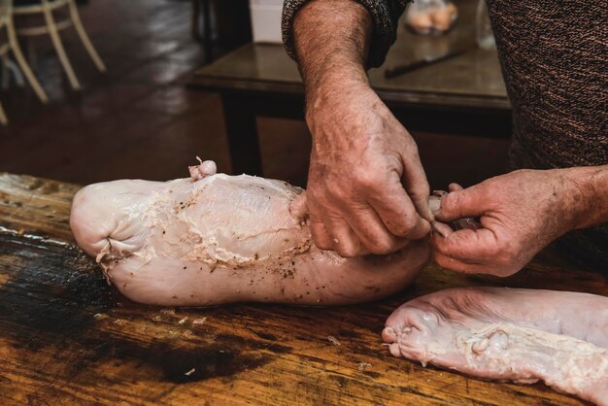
- the raw meat at column 224, row 243 width across (centimeters): 9.7
- the raw meat at column 224, row 243 overall length (centimeters): 26.0
- depth to the raw meat at column 224, row 243 (centimeters): 74.4
